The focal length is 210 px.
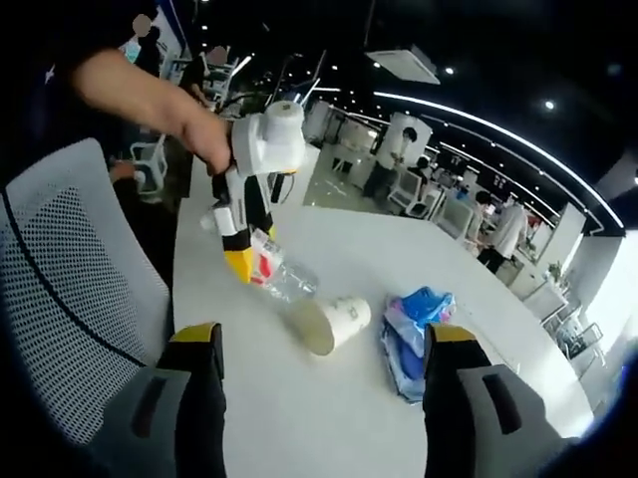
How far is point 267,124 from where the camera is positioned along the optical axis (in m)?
0.168

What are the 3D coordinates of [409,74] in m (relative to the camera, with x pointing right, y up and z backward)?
(1.426, 2.645, -2.485)

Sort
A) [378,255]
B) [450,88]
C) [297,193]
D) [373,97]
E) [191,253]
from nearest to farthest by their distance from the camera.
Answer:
[191,253]
[378,255]
[297,193]
[450,88]
[373,97]

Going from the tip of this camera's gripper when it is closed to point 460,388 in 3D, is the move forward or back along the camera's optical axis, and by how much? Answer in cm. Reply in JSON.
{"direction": "back", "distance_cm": 7.9}

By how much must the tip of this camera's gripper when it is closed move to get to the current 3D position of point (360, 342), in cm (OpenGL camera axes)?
(4.4, -9.9, -14.6)

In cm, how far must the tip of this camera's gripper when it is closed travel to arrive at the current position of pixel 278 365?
13.6

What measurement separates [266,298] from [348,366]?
149 mm

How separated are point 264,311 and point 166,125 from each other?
0.864ft

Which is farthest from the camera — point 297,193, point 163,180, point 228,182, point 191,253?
point 297,193

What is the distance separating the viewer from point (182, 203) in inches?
15.92

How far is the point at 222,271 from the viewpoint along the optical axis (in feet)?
0.976

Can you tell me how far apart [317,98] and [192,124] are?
18.864 ft

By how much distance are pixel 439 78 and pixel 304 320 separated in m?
4.093

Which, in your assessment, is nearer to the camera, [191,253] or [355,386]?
[355,386]

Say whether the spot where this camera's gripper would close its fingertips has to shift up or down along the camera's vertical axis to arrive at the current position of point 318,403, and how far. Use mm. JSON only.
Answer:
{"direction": "down", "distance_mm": 129}

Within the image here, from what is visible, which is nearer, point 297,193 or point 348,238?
point 348,238

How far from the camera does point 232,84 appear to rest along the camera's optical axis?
359.1 centimetres

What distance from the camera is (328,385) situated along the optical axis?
0.201 metres

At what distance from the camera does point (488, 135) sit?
334.4cm

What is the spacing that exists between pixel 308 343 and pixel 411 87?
197.58 inches

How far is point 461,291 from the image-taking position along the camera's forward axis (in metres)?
0.512

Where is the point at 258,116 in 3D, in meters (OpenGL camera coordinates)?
(-0.062, 0.117, -0.176)

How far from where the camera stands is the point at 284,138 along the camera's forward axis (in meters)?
0.177

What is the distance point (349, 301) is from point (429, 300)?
0.168 metres

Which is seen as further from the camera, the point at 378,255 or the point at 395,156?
the point at 395,156

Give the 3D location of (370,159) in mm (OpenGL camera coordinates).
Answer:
(985, 1548, -4049)

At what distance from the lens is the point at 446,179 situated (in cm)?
301.5
